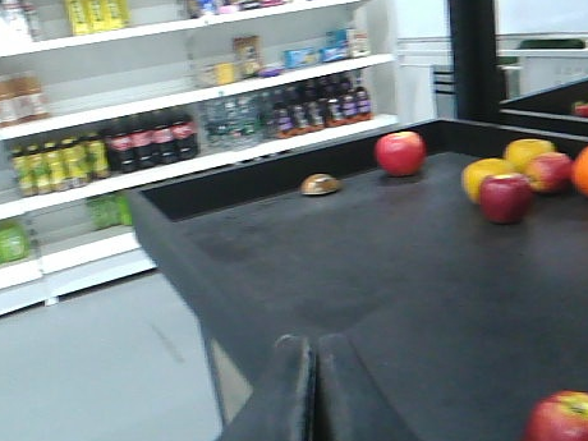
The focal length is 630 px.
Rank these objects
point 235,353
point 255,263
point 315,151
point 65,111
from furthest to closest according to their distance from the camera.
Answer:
1. point 65,111
2. point 315,151
3. point 255,263
4. point 235,353

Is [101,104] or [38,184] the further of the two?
[101,104]

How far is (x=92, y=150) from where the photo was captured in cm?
277.4

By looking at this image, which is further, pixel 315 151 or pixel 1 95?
pixel 1 95

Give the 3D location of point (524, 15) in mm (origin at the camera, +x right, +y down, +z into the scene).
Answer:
(751, -667, 2059)

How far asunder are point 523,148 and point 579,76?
0.996 metres

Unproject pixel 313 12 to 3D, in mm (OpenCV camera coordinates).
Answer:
(102, -1075, 3280)

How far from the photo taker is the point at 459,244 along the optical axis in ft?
2.965

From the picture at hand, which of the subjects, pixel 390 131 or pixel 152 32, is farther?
pixel 152 32

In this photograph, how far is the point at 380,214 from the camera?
108.0cm

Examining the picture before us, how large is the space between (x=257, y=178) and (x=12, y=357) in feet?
4.894

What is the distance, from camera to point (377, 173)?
132.3 centimetres

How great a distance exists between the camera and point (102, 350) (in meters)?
2.227

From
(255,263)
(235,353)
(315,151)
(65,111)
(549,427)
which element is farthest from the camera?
(65,111)

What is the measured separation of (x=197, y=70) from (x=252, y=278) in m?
2.381

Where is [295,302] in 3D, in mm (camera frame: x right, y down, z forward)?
(2, 105, 808)

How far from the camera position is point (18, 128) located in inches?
101.86

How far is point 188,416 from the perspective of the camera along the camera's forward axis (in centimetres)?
178.0

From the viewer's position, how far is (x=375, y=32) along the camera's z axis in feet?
10.872

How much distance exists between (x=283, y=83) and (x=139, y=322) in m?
1.272

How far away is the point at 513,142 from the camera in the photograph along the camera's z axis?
48.59 inches

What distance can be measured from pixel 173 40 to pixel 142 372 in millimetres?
1651

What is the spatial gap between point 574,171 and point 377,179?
38.8 cm
